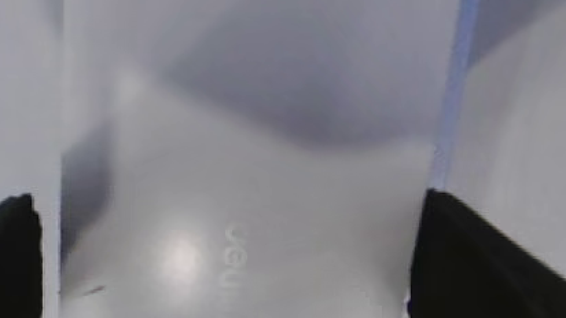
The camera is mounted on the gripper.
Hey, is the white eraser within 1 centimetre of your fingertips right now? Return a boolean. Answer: False
